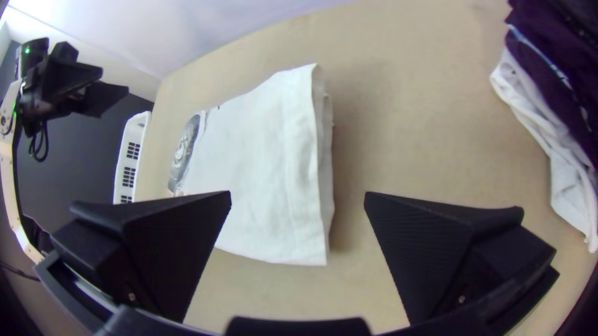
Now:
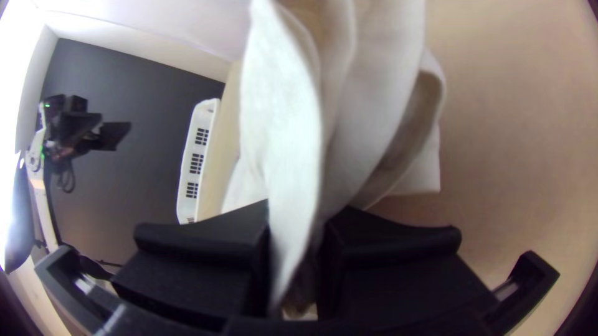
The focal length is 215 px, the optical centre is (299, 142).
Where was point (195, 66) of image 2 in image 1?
[127, 83]
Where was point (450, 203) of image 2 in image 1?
hidden
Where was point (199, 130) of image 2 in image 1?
[130, 144]
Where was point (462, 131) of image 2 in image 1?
hidden
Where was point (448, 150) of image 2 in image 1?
hidden
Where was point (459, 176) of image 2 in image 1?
hidden
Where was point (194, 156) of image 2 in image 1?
[126, 169]
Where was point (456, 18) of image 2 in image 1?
[319, 38]
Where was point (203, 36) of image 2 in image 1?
[138, 54]
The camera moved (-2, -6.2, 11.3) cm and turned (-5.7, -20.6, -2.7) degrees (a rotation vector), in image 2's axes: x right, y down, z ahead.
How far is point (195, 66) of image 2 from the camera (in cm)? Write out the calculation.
Match in image 1: (127, 83)
Lens distortion: too large to triangulate
Estimated depth ≈ 116.5 cm
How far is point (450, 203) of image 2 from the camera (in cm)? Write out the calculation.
Match in image 1: hidden, so can't triangulate
Estimated depth ≈ 13.8 cm
